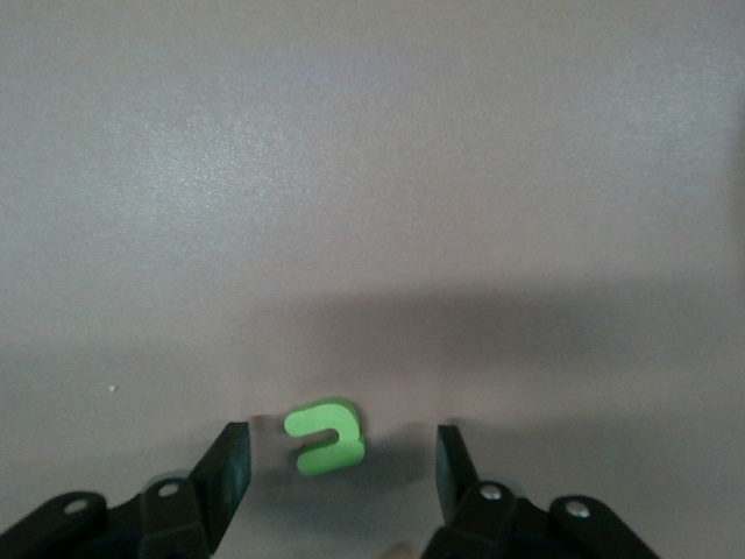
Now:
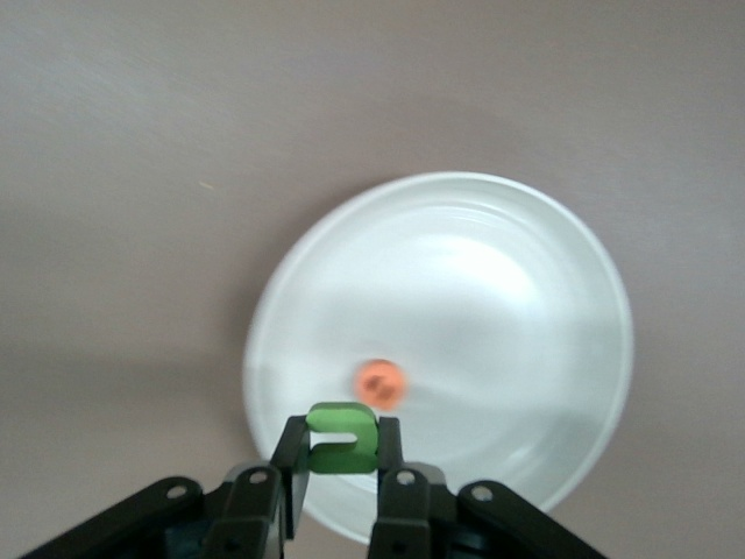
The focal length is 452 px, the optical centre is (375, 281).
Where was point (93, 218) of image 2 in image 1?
[550, 94]
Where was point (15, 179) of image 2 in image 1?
[447, 77]
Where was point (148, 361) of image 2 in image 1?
[665, 270]
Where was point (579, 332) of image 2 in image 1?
out of view
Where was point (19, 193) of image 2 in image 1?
[455, 93]
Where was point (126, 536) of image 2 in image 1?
on the gripper
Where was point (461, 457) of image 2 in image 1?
out of view
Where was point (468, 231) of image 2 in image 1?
out of view
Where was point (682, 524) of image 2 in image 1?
out of view
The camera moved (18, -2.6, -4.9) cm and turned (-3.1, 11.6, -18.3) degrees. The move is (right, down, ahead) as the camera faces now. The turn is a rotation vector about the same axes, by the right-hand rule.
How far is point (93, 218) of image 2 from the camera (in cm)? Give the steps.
Same point in image 1: (550, 94)
Lens distortion: small
Corrected for the turn = (550, 94) rotated by (3.1, -11.6, 18.3) degrees = (505, 127)
Parallax in x = 505 − 93 = 412 px
Pixels from centre = 505 − 375 = 130 px
Depth = (focal length × move right − pixels from centre × move ahead) / parallax = (452 × 18 − 130 × (-4.9)) / 412 = (8136 − (-637)) / 412 = 8773 / 412 = 21.3 cm
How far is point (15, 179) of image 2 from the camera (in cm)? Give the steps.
Same point in image 1: (447, 77)
Lens distortion: small
Corrected for the turn = (447, 77) rotated by (3.1, -11.6, 18.3) degrees = (421, 72)
Parallax in x = 421 − 15 = 406 px
Pixels from centre = 421 − 375 = 46 px
Depth = (focal length × move right − pixels from centre × move ahead) / parallax = (452 × 18 − 46 × (-4.9)) / 406 = (8136 − (-225.4)) / 406 = 8361.4 / 406 = 20.6 cm
